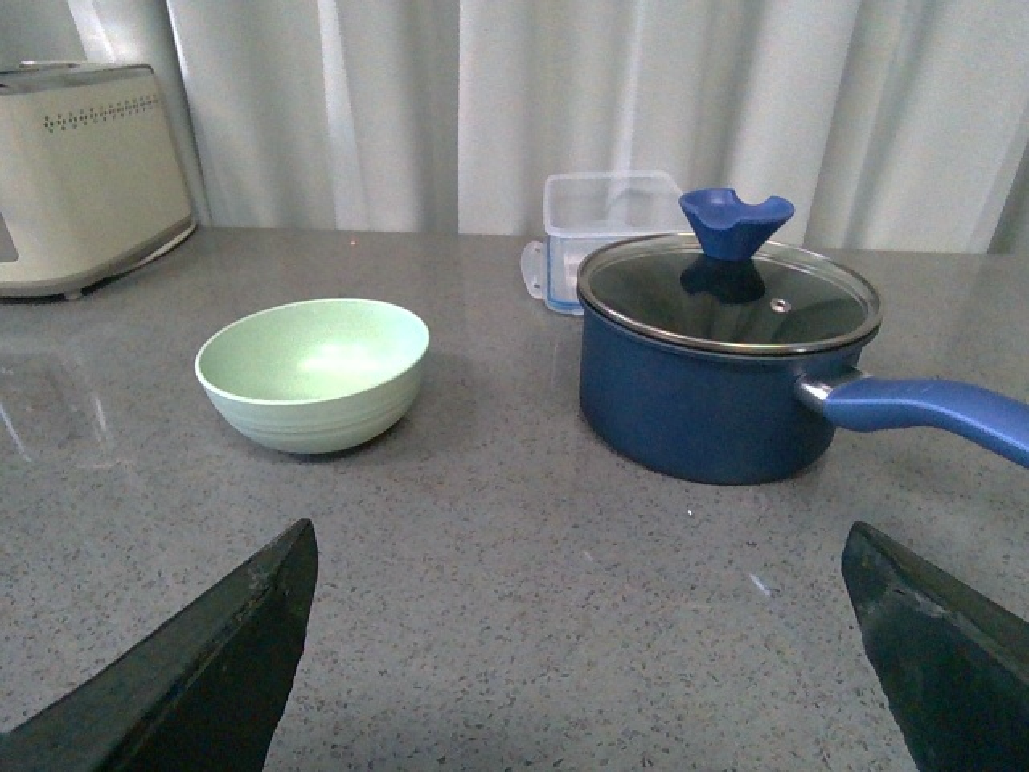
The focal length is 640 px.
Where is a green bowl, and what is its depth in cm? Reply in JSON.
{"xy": [312, 377], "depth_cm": 42.9}
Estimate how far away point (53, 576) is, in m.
0.298
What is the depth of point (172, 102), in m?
0.696
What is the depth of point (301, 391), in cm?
42.2
